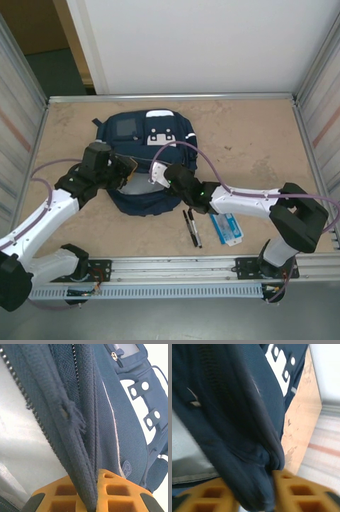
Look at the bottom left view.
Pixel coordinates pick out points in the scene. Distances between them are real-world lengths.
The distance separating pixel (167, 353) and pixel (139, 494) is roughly 52.3 centimetres.
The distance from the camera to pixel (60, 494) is 7.0 centimetres.
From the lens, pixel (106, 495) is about 6.2 centimetres away.
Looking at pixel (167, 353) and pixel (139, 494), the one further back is pixel (167, 353).
